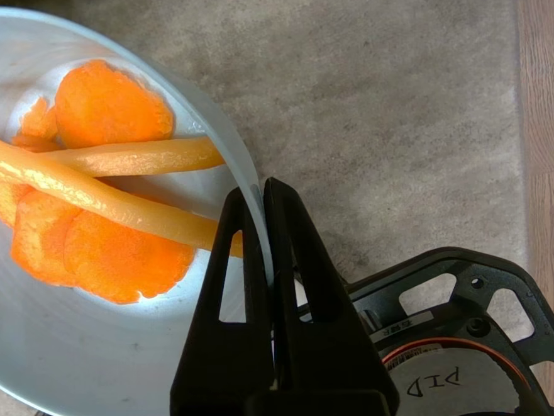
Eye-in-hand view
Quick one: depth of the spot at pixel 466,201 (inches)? I'd say 30.2 inches.
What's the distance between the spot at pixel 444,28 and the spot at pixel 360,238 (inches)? Looks like 14.8 inches.
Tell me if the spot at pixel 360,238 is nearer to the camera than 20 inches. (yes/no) no
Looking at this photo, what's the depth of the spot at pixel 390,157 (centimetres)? About 73.8 centimetres from the camera.
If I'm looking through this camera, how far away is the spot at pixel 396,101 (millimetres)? 705 millimetres from the camera.
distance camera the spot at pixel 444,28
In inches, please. The spot at pixel 444,28 sits about 26.3 inches away.
